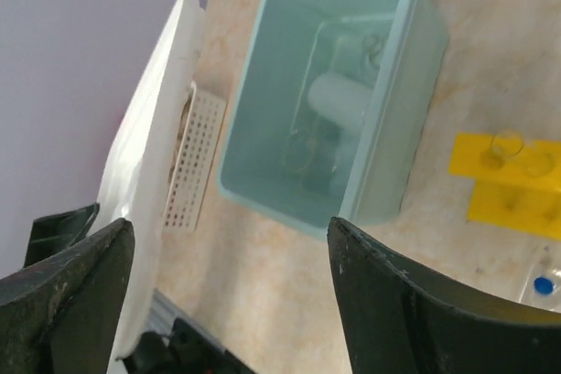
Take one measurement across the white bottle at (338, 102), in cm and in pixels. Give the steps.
Actual span ≈ 5.8 cm
Edges: (329, 121), (350, 80)
Span in pixels = √((350 - 329)² + (121 - 80)²) = 46 px
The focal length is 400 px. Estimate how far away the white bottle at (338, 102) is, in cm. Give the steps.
Distance = focal length · actual span / span in pixels = 400 · 5.8 / 46 = 50.4 cm
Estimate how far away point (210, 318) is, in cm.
71.7
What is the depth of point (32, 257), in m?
0.39
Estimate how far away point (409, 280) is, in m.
0.09
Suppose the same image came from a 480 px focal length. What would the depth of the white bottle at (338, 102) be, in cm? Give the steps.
Distance = focal length · actual span / span in pixels = 480 · 5.8 / 46 = 60.5 cm
